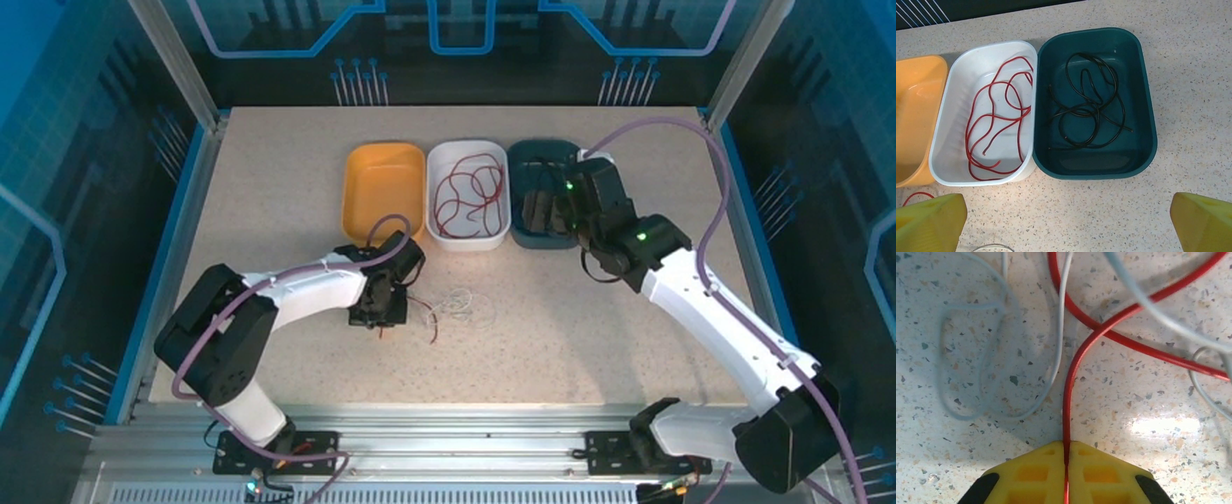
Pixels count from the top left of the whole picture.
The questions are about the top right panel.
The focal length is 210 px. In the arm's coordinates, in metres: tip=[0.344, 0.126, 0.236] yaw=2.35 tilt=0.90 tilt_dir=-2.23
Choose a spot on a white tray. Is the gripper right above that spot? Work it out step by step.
White tray: pixel (974, 58)
Spot straight below the gripper: (1093, 217)
Error right in the image: about -0.199 m
Error up in the image: about 0.271 m
Image right, in the arm's axes = (cos(yaw), sin(yaw)) = (cos(2.35), sin(2.35)) = (-0.703, 0.711)
Image up, in the arm's axes = (-sin(yaw), cos(yaw)) = (-0.711, -0.703)
Move = error right * image right + error up * image up = -0.199 * (-0.703, 0.711) + 0.271 * (-0.711, -0.703) = (-0.053, -0.332) m
Goal = tip + move = (0.344, 0.126) + (-0.053, -0.332) = (0.291, -0.206) m
Length of the move = sqrt((-0.053)^2 + (-0.332)^2) = 0.336 m
Lined up (within 0.02 m)? 0.336 >= 0.02, so no
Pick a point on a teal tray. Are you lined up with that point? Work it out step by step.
Teal tray: pixel (1143, 105)
Spot straight below the gripper: (1093, 217)
Error right in the image: about 0.083 m
Error up in the image: about 0.143 m
Image right, in the arm's axes = (cos(yaw), sin(yaw)) = (cos(2.35), sin(2.35)) = (-0.703, 0.711)
Image up, in the arm's axes = (-sin(yaw), cos(yaw)) = (-0.711, -0.703)
Move = error right * image right + error up * image up = 0.083 * (-0.703, 0.711) + 0.143 * (-0.711, -0.703) = (-0.160, -0.042) m
Goal = tip + move = (0.344, 0.126) + (-0.160, -0.042) = (0.184, 0.084) m
Length of the move = sqrt((-0.160)^2 + (-0.042)^2) = 0.165 m
Lined up (within 0.02 m)? 0.165 >= 0.02, so no
